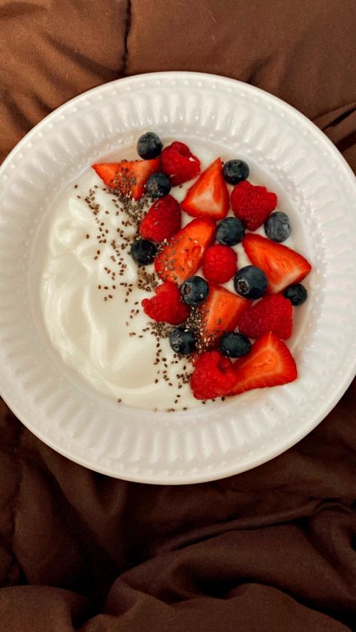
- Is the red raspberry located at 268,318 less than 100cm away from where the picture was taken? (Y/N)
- Y
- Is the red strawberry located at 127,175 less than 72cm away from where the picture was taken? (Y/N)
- Y
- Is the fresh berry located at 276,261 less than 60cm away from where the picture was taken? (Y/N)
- Y
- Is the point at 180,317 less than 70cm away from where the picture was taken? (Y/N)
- Y
